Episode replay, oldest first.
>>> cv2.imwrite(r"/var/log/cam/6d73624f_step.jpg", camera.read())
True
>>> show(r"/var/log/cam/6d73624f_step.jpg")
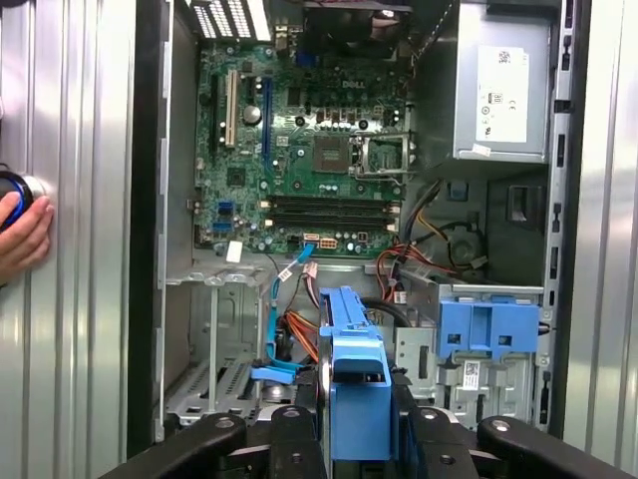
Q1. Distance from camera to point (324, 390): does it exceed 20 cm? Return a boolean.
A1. False

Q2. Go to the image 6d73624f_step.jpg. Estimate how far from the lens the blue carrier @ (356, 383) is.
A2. 13.8 cm.

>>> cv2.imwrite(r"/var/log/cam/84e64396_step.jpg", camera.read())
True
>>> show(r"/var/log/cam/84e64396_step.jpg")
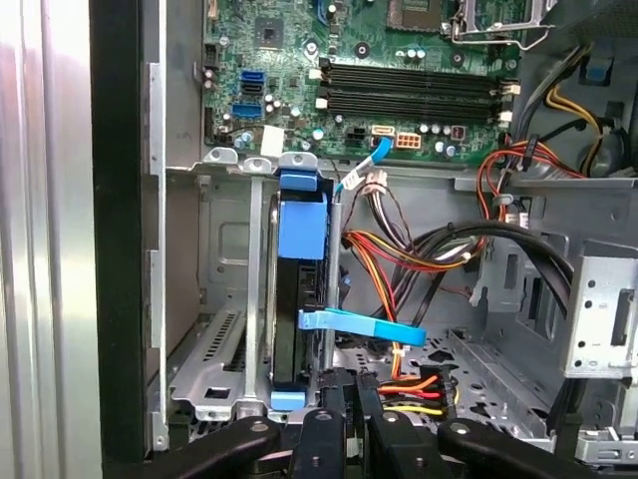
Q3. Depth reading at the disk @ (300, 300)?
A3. 19.0 cm.

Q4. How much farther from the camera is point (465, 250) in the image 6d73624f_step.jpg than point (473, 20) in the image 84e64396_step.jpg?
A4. 17.9 cm.

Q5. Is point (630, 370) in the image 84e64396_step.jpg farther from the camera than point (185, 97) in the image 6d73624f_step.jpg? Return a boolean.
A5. False

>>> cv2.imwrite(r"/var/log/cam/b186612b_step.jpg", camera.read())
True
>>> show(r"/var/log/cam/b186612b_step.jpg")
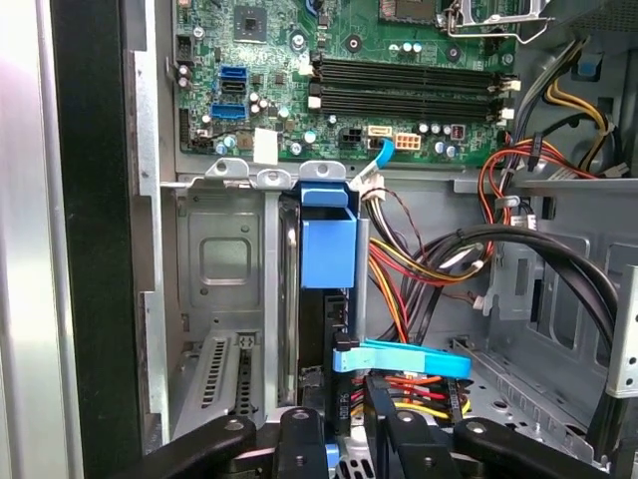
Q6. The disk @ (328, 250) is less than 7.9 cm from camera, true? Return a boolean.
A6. False

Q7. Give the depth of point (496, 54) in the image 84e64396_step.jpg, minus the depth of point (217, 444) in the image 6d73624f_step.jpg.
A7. 20.5 cm.

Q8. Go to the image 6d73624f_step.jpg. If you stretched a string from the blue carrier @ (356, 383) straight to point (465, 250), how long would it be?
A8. 37.7 cm.

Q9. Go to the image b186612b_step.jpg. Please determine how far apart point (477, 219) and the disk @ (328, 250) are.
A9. 21.4 cm.

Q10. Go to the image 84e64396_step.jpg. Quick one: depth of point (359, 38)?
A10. 30.3 cm.

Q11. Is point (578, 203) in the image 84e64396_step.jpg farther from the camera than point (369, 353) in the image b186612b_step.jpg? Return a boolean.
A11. True

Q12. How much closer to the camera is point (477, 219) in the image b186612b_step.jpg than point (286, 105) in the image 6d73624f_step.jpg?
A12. 13.7 cm.

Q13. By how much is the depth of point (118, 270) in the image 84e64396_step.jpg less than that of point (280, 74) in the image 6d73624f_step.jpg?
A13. 29.4 cm.

